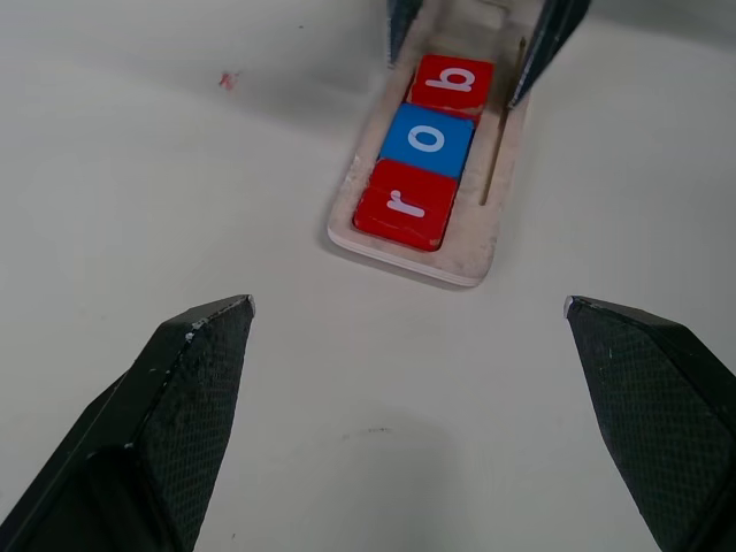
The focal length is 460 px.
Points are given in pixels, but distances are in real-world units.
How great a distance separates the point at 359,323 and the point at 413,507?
0.182 ft

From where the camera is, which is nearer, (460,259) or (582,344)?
(582,344)

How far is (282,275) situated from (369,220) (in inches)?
1.36

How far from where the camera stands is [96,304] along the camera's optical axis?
5.46 inches

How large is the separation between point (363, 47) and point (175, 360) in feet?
0.59

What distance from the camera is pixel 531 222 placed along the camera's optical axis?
0.555 ft

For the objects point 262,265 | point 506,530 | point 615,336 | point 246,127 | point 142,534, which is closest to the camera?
point 142,534

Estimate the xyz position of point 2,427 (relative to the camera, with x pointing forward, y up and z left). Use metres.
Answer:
(0.119, -0.040, 0.097)

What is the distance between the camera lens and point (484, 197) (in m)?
0.17

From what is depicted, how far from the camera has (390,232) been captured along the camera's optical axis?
154 millimetres

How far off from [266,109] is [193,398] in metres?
0.14

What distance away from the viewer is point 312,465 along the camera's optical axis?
12.5cm

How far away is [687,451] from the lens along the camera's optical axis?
6.5 centimetres

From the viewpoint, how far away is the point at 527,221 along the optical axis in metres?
0.17

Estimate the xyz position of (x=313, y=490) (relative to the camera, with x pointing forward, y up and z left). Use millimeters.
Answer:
(122, -57, 15)

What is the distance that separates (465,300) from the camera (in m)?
0.15

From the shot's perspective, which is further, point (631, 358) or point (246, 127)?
point (246, 127)
